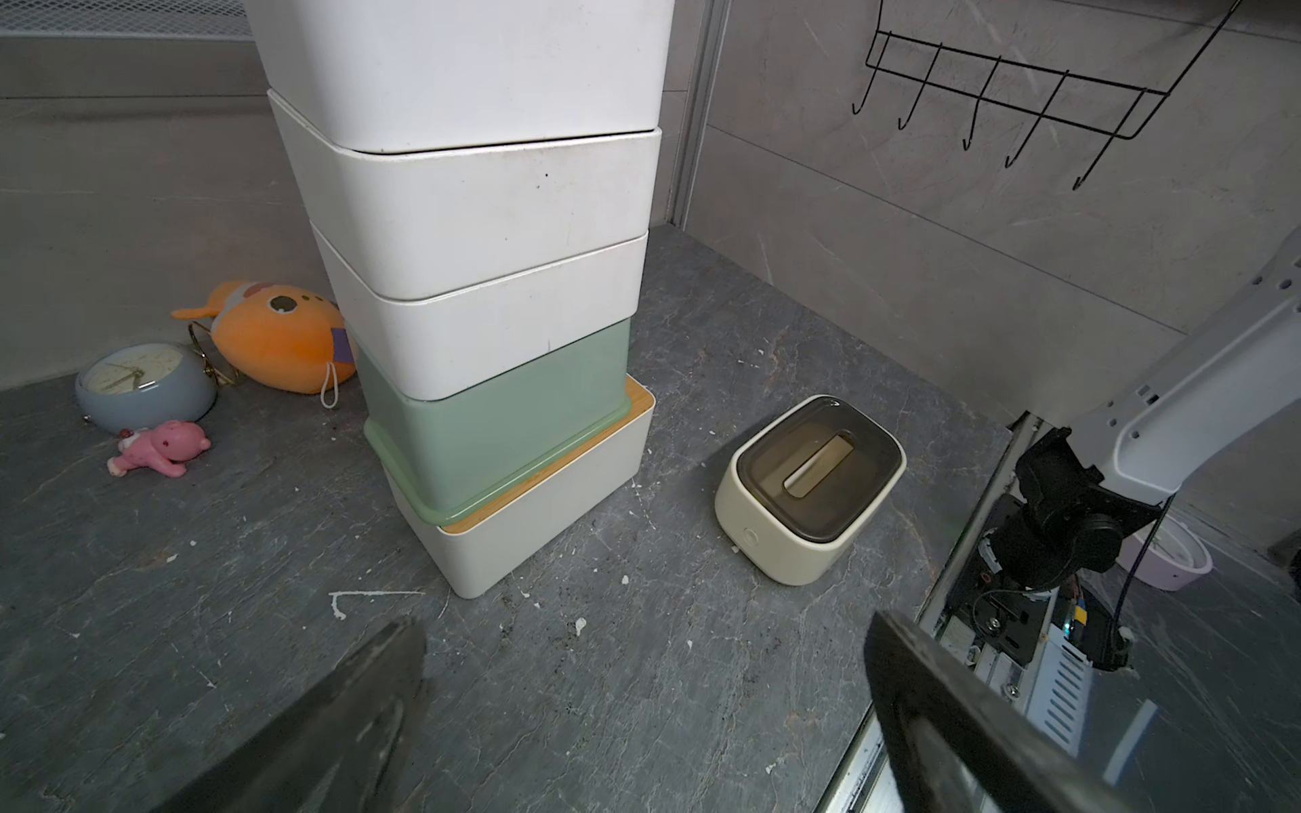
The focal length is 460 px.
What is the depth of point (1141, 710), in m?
0.388
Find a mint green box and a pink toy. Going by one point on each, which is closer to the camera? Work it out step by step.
Mint green box: at (458, 447), depth ≈ 28.5 cm
Pink toy: at (151, 447), depth ≈ 39.2 cm
Comparison: 28.5 < 39.2
Answer: mint green box
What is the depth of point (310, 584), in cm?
35.7
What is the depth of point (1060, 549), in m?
0.392
